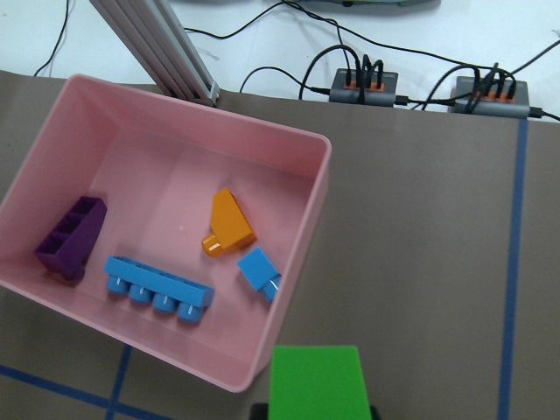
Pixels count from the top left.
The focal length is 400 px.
Give me the range from the camera to the surface at [90, 368].
Answer:
46.7 cm.
How far into the scene is the surface at [490, 45], counting from the camera?
Answer:
61.0 cm.
What's the distance from my viewpoint to the surface at [178, 163]?
Answer:
52.5 cm.
At what distance from the camera does the surface at [399, 272] appear?
Answer:
43.4 cm.
How far away from the viewer does the surface at [374, 322] sit?
Answer:
42.4 cm.
Guess how far the surface at [400, 52] is from the lens.
Answer:
63.4 cm.
